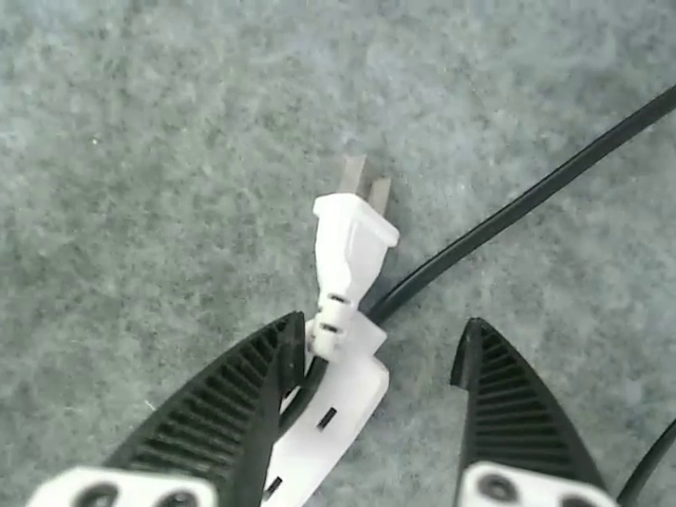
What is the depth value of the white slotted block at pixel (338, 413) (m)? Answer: about 0.123 m
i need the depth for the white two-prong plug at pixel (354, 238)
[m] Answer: about 0.117 m
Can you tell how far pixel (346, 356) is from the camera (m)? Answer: about 0.124 m
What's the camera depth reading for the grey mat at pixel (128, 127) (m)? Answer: about 0.132 m
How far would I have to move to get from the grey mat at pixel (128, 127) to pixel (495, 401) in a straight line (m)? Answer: about 0.117 m
